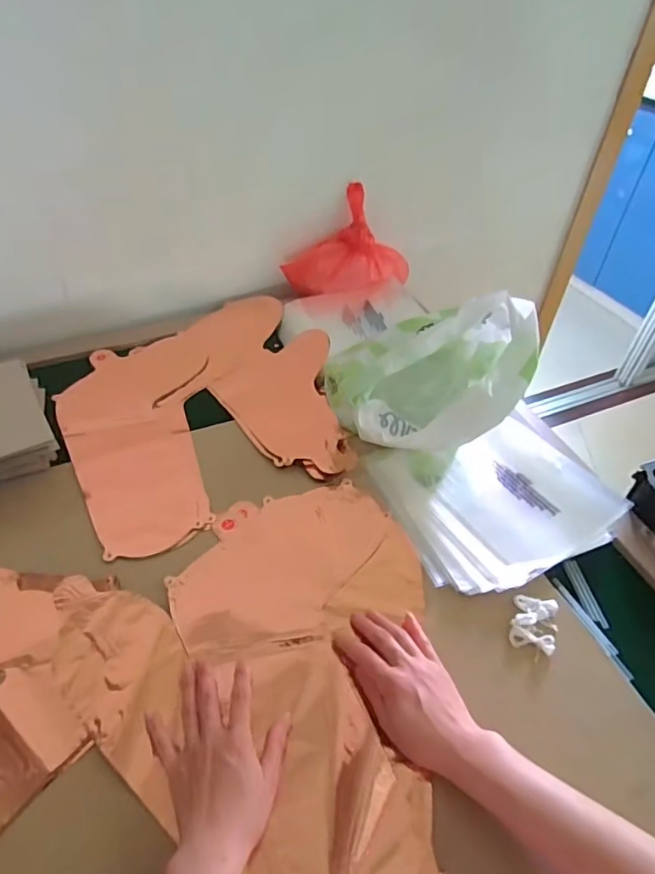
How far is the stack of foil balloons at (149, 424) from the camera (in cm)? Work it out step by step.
Endpoints: (61, 436), (328, 340)
True span ≈ 41.7 cm
Span in pixels = √((328 − 61)² + (436 − 340)²) = 284 px
Focal length ≈ 520 px
Distance = focal length × true span / span in pixels = 520 × 41.7 / 284 = 76.4 cm
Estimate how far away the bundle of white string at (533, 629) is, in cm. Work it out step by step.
Endpoints: (548, 599), (548, 656)
True span ≈ 5.9 cm
Span in pixels = 656 − 599 = 57 px
Distance = focal length × true span / span in pixels = 520 × 5.9 / 57 = 53.8 cm
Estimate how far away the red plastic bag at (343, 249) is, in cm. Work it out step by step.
Endpoints: (348, 184), (405, 283)
True span ≈ 20.7 cm
Span in pixels = √((405 − 348)² + (283 − 184)²) = 114 px
Distance = focal length × true span / span in pixels = 520 × 20.7 / 114 = 94.4 cm
